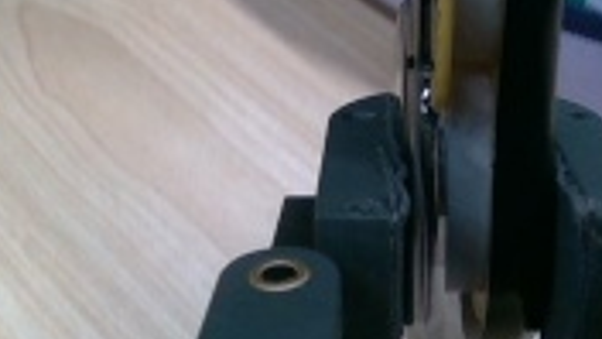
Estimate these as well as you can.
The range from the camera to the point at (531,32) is 7.0 cm.
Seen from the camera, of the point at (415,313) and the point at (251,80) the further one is the point at (251,80).
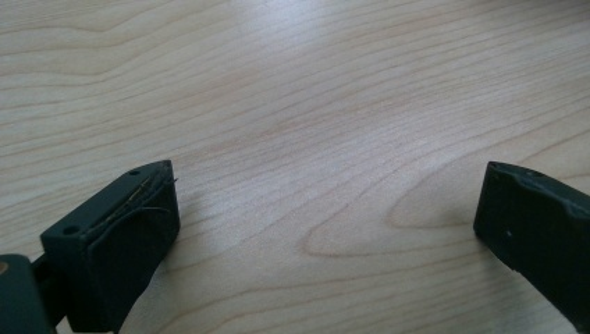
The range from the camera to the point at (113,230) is 6.0 cm.
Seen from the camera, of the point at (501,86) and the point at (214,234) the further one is the point at (501,86).
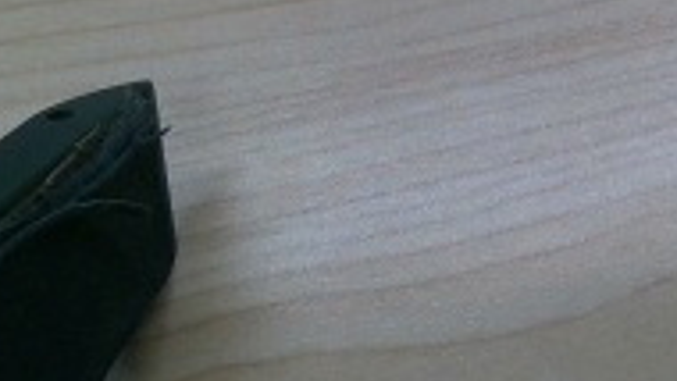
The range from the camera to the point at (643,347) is 8.8 cm.
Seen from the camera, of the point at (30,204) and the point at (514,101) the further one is the point at (514,101).
